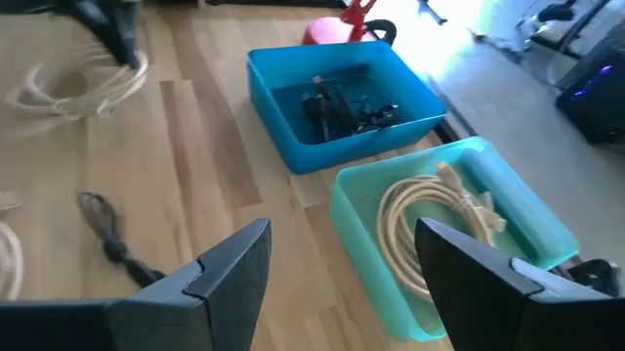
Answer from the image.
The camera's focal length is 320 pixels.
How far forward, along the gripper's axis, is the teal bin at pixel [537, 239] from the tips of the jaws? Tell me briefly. That'd be 261 millimetres.
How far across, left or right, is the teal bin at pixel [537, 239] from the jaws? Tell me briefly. 275 millimetres right or so.
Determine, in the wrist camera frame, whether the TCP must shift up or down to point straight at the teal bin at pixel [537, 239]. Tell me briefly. Nudge it down.
